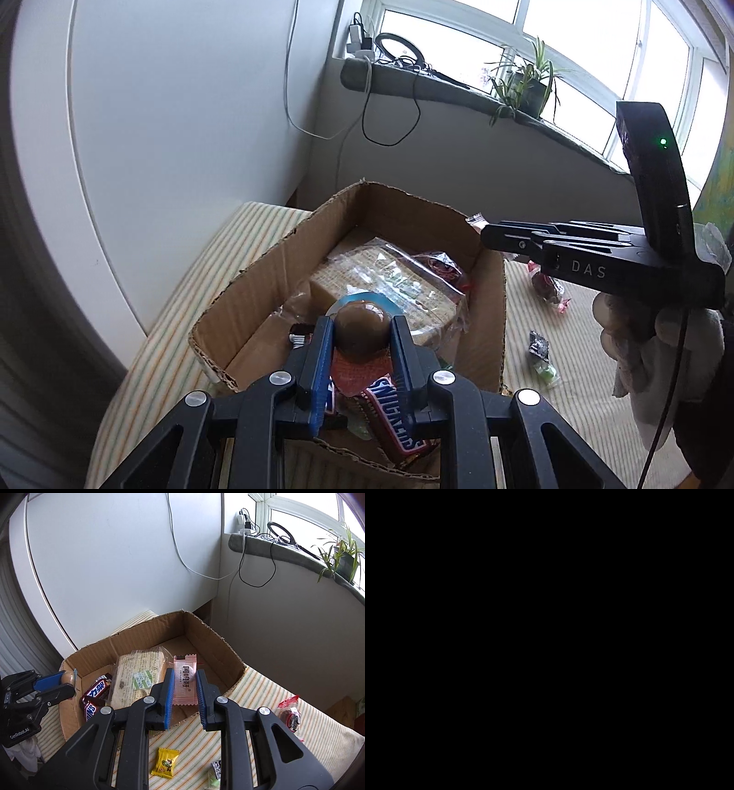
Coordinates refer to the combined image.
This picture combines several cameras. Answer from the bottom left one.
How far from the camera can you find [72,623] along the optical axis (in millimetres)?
236

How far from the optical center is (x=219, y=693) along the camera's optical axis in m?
0.087

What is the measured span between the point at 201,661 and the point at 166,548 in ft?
1.019

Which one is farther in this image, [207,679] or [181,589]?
[181,589]

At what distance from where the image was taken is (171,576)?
399mm

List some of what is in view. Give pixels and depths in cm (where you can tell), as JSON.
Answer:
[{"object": "striped tablecloth", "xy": [319, 739]}, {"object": "box", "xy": [218, 650], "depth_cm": 21.1}, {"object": "pink candy packet", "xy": [184, 679], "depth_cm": 12.5}, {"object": "red-wrapped snack", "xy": [290, 716], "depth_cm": 13.6}, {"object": "yellow candy", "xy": [166, 762]}, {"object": "wrapped sandwich pack", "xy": [137, 673], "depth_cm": 19.3}]

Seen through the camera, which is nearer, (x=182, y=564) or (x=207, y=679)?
(x=207, y=679)

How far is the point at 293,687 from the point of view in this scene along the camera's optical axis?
21.57 inches

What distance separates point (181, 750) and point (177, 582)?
0.439 meters

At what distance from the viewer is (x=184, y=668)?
13.1 cm

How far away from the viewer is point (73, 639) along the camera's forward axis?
252mm

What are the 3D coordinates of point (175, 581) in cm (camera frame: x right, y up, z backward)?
(-2.5, 17.8, -42.4)

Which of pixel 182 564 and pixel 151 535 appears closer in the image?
pixel 151 535

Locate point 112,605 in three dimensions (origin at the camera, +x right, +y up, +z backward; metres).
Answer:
(-0.171, 0.076, -0.301)

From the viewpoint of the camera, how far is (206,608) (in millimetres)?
736

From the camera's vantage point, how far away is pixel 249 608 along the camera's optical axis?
0.561 metres

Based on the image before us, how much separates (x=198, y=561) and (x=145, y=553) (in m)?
0.220

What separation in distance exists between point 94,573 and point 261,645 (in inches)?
27.62
